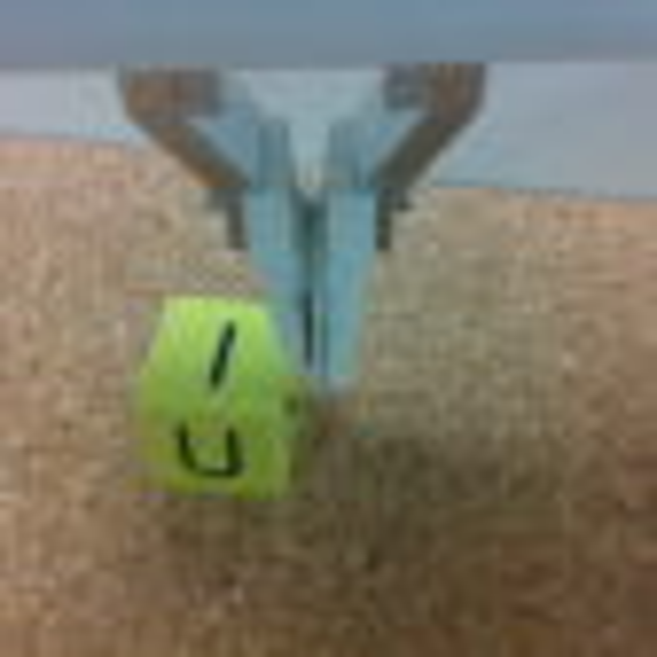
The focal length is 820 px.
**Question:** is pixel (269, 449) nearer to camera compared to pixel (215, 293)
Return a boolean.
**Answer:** true

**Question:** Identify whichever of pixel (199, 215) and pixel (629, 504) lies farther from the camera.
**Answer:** pixel (199, 215)

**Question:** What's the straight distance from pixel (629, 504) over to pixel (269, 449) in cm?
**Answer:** 9.4

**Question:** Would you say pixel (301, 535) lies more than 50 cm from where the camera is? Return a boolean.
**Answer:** false

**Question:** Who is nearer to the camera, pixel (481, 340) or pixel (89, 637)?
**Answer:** pixel (89, 637)

